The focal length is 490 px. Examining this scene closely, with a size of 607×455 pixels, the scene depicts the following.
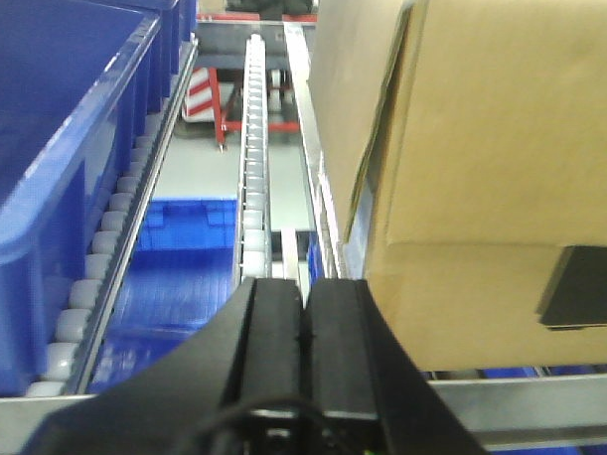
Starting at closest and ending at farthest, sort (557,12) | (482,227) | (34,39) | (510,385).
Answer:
(557,12) → (482,227) → (510,385) → (34,39)

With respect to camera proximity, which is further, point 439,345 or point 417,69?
point 439,345

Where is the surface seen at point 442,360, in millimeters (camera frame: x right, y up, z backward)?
(95, -90, -343)

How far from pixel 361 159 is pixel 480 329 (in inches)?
6.07

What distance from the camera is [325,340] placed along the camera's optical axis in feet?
0.30

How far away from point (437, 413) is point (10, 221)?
0.860 feet

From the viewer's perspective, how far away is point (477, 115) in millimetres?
226

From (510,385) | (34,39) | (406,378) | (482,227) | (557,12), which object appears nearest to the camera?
(406,378)

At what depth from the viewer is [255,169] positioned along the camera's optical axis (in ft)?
2.27

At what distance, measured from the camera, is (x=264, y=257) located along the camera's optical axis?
0.53 m

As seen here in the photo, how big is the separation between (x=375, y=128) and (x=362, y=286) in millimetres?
139

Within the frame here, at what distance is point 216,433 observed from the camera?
0.06 meters

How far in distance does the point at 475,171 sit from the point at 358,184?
0.06 meters

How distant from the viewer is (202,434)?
6.2 centimetres

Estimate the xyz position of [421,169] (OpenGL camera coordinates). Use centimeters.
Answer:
(5.7, 2.8, -23.8)

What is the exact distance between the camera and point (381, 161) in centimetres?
24.4

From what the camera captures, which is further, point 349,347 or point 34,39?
point 34,39

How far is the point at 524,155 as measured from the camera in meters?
0.24

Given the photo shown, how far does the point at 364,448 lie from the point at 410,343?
265 millimetres

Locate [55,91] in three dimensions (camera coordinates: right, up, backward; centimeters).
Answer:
(-32.0, 17.5, -62.7)

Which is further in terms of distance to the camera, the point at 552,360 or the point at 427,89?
the point at 552,360

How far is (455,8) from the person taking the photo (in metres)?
0.20

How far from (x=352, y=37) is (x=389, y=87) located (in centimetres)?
8.1
